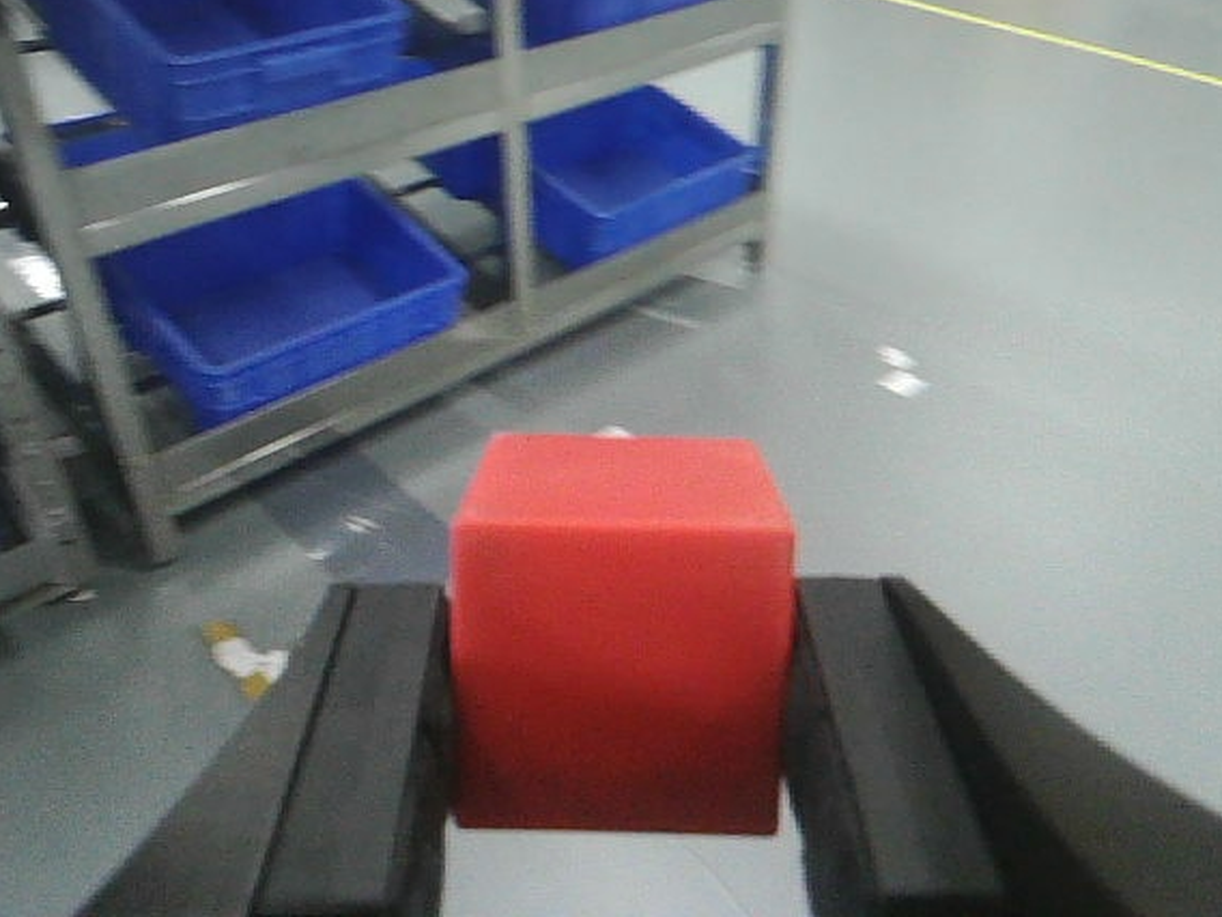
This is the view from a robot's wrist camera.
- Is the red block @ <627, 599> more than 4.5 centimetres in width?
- no
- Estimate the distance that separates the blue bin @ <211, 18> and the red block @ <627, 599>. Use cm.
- That's roughly 169.5 centimetres.
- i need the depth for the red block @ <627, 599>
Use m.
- Roughly 0.105 metres.
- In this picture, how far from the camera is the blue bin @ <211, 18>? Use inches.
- Estimated at 62.9 inches.
